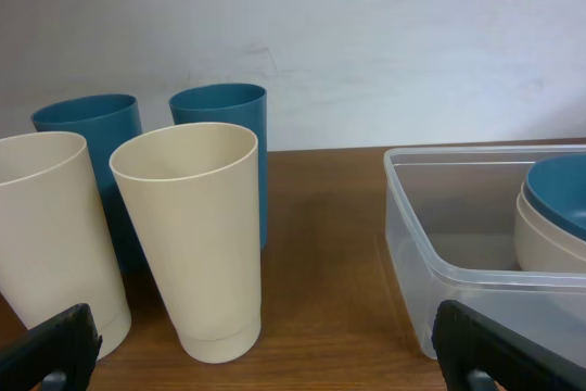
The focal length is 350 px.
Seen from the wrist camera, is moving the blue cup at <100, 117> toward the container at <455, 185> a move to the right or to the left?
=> right
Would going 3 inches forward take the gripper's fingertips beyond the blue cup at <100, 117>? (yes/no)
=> No.
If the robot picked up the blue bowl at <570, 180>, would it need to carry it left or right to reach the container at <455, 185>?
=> left
